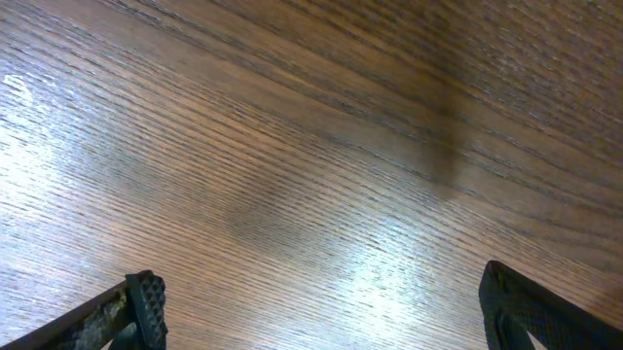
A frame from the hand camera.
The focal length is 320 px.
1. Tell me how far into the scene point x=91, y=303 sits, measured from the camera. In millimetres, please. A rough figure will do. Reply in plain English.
It's roughly 73mm from the lens.
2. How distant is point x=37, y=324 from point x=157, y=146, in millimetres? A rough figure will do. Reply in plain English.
roughly 110mm
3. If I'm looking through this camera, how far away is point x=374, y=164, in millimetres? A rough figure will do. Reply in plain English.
The camera is 104mm from point x=374, y=164.
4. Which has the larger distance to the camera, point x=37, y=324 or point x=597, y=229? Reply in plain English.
Point x=37, y=324 is deeper.
